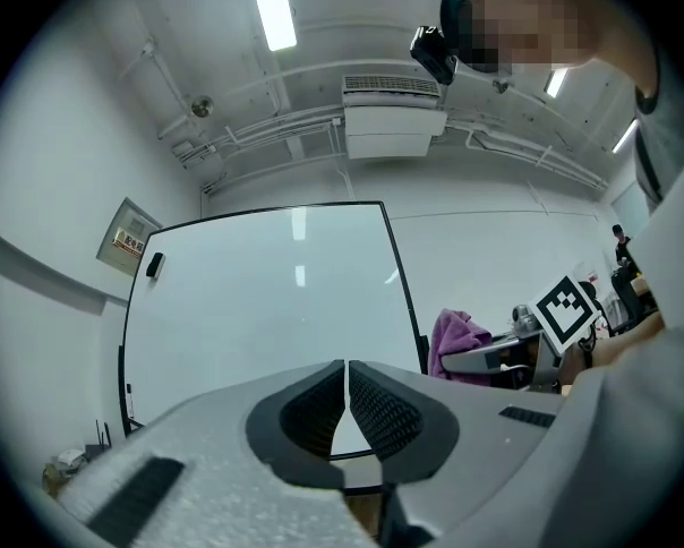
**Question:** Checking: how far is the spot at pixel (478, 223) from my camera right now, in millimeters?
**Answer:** I'd say 1371 mm.

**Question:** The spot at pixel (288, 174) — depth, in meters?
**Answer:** Close to 1.808 m.

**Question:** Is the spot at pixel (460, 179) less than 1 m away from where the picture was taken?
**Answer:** nope

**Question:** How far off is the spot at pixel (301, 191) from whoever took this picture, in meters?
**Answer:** Looks like 1.702 m.

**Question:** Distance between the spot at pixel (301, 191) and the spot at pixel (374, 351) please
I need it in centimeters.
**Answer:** Roughly 172.7 cm in a straight line.

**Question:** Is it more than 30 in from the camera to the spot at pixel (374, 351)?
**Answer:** nope

